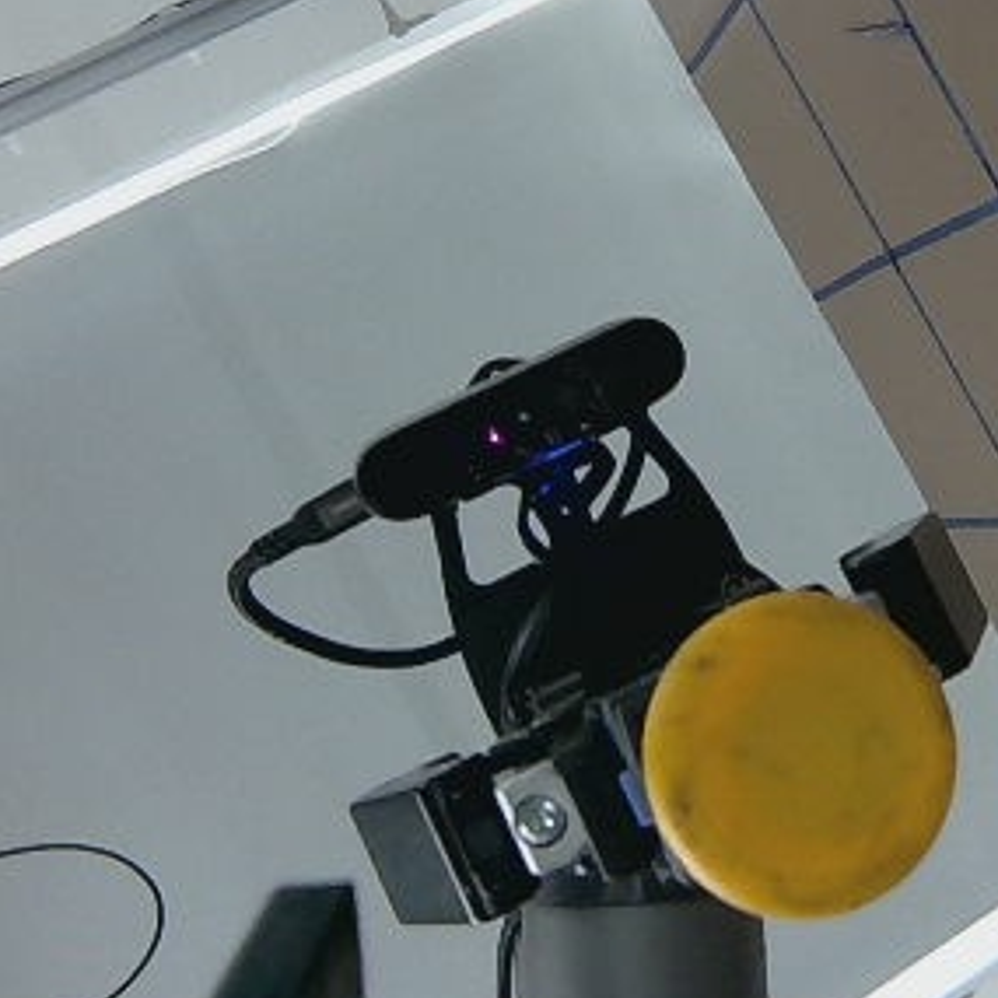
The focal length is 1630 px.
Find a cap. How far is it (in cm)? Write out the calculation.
Location: (803, 754)
Edges: (800, 590), (800, 919)
Size in pixels = 919 - 590 = 329 px
Real size ~ 4.0 cm
Depth = focal length * real size / size in pixels = 1630 * 4.0 / 329 = 19.8 cm
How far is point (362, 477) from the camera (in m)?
0.38
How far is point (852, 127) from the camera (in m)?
1.22
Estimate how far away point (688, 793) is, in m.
0.20
